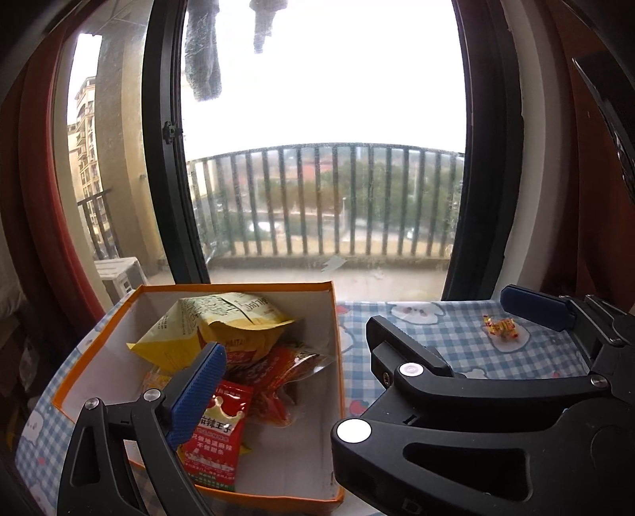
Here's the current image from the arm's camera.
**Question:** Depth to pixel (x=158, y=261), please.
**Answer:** 2059 millimeters

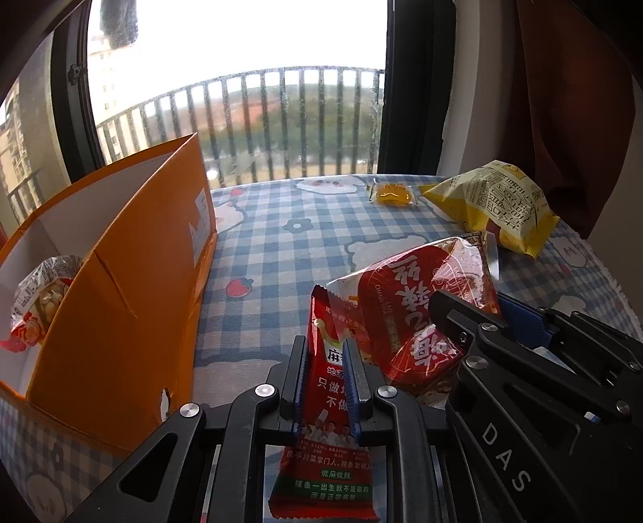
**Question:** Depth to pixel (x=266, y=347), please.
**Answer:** 161 millimeters

